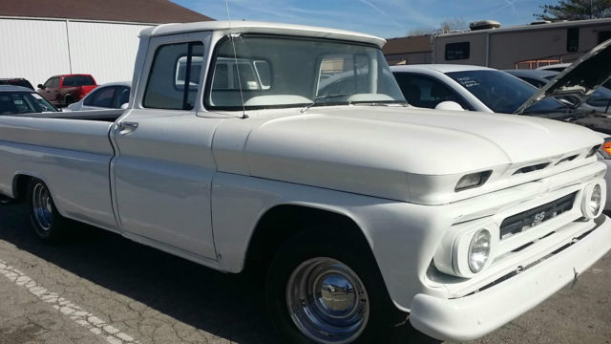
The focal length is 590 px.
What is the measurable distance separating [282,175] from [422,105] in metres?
4.25

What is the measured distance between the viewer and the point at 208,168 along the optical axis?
3617mm

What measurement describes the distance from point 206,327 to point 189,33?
6.50 ft

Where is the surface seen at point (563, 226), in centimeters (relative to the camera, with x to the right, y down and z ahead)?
(150, 32, 344)

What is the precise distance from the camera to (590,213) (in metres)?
3.58

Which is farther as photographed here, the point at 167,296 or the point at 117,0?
the point at 117,0

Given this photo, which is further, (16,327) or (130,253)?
(130,253)

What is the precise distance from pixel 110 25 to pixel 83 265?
30146mm

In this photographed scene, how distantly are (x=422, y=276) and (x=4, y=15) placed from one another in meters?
31.8

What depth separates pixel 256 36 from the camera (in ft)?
13.0

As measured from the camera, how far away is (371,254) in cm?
292

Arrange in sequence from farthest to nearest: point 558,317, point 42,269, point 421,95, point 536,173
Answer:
point 421,95 > point 42,269 > point 558,317 > point 536,173

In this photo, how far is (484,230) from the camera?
2730mm

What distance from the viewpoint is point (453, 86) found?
271 inches

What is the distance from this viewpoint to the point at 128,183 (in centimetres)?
413

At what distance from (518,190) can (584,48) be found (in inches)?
441

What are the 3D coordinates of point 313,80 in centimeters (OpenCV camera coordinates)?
(6, -64, 414)

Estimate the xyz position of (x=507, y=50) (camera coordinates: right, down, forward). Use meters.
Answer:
(4.60, -2.77, 13.46)

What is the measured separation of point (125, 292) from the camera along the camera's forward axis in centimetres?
450

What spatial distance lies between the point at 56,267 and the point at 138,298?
47.6 inches

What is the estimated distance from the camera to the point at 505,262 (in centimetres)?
289

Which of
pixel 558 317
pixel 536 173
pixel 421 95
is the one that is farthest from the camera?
pixel 421 95

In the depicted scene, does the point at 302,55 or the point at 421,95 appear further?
the point at 421,95
